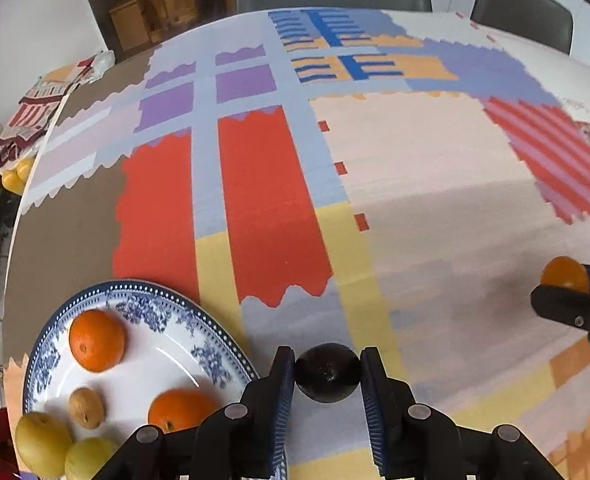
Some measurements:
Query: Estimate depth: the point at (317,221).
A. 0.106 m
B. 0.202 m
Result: B
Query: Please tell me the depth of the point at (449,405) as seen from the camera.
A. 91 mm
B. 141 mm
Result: B
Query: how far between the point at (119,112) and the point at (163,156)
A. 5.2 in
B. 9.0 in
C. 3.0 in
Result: A
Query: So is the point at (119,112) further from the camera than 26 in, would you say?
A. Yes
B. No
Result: B
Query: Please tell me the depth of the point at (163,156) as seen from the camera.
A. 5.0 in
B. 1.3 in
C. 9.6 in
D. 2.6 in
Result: C
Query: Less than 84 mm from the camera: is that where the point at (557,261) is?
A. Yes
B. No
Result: B
